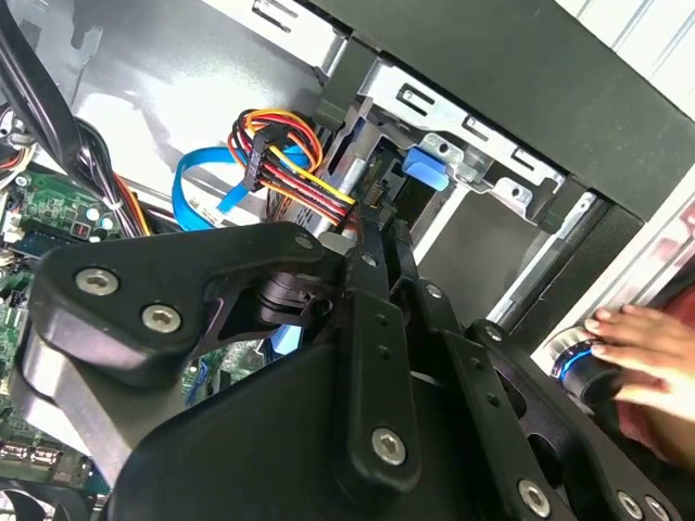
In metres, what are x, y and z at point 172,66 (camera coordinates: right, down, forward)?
(-0.108, -0.119, 0.266)

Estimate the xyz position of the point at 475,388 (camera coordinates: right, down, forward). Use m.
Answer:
(0.026, 0.027, 0.087)

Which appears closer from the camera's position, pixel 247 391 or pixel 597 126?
pixel 247 391

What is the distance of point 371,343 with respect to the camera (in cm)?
8.5

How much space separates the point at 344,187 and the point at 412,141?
0.100ft

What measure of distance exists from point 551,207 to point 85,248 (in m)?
0.15

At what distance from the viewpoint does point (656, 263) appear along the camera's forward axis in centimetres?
41.6

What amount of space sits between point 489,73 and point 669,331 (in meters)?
0.38

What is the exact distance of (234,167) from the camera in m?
0.30

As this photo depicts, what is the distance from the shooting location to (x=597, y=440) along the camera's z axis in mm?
94

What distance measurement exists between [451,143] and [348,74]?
0.05 metres

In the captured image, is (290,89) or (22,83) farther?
(290,89)

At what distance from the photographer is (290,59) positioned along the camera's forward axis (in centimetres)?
27.6

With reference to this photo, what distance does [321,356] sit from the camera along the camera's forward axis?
0.09m

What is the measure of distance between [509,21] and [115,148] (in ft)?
0.84

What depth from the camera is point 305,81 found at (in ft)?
0.93

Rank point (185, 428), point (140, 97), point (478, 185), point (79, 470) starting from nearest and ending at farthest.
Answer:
1. point (185, 428)
2. point (478, 185)
3. point (140, 97)
4. point (79, 470)

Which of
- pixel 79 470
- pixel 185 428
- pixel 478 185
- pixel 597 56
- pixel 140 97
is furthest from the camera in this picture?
pixel 79 470

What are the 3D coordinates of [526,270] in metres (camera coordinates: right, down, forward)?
(0.073, 0.005, 0.174)

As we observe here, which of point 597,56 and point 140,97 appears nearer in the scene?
point 597,56

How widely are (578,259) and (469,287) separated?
0.07m

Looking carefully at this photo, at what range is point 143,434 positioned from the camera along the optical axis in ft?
0.21

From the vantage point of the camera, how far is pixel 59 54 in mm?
202
